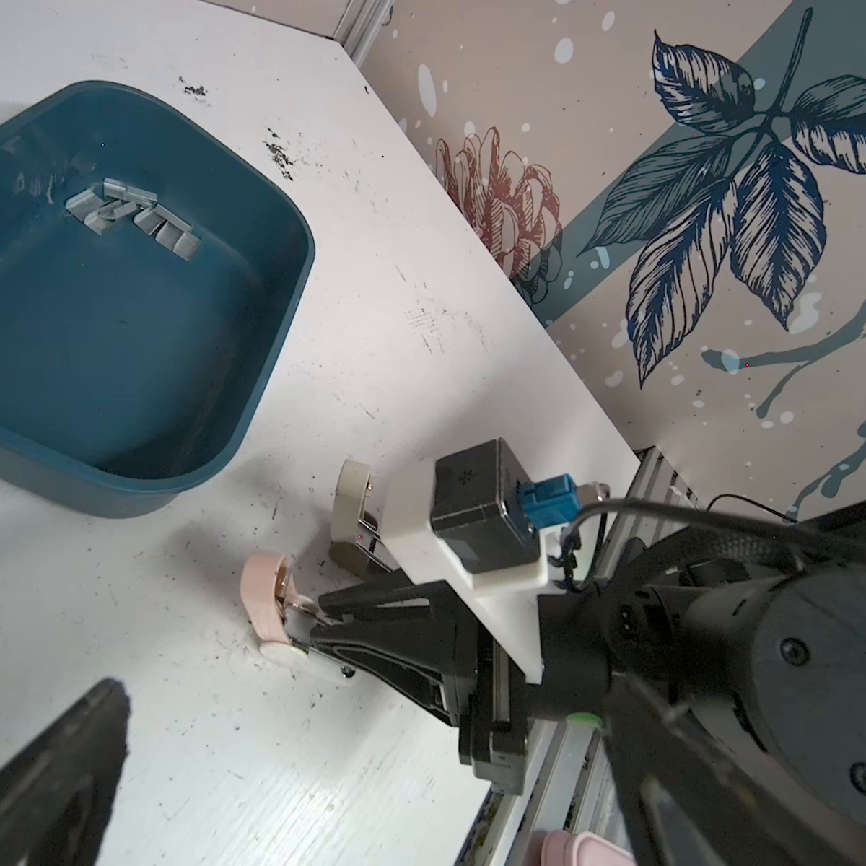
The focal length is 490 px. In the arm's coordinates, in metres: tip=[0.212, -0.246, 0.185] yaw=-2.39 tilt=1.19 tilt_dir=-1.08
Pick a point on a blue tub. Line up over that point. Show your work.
Blue tub: at (72, 356)
Where the gripper would land: (140, 766)
Error right in the picture: about -0.084 m
Error up in the picture: about 0.177 m
Picture right, in the arm's axes = (cos(yaw), sin(yaw)) = (cos(-2.39), sin(-2.39)) = (-0.731, -0.683)
Picture up, in the arm's axes = (-sin(yaw), cos(yaw)) = (0.683, -0.731)
Move = error right * picture right + error up * picture up = -0.084 * (-0.731, -0.683) + 0.177 * (0.683, -0.731) = (0.182, -0.072) m
Target = tip + move = (0.212, -0.246) + (0.182, -0.072) = (0.394, -0.318) m
Distance to move = sqrt(0.182^2 + (-0.072)^2) = 0.196 m
Lined up already (within 0.02 m)? 0.196 >= 0.02, so no
